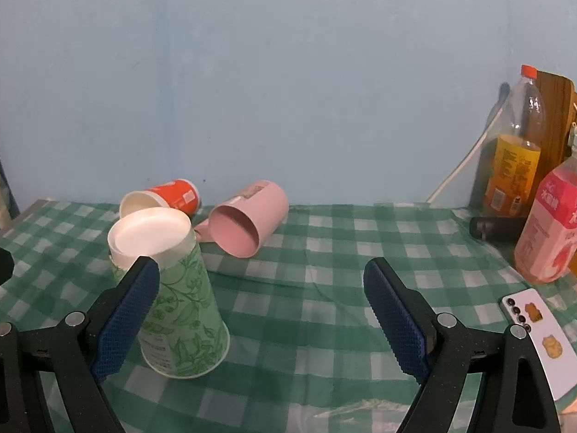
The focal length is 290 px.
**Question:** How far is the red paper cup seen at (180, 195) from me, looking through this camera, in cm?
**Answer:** Approximately 38.2 centimeters.

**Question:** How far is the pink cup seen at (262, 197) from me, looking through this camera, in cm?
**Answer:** Approximately 35.8 centimeters.

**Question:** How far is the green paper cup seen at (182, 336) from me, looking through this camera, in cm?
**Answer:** Approximately 18.3 centimeters.

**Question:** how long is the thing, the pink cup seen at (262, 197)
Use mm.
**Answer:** Approximately 112 millimeters.

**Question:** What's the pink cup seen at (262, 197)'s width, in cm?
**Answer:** Somewhere near 6.6 centimeters.

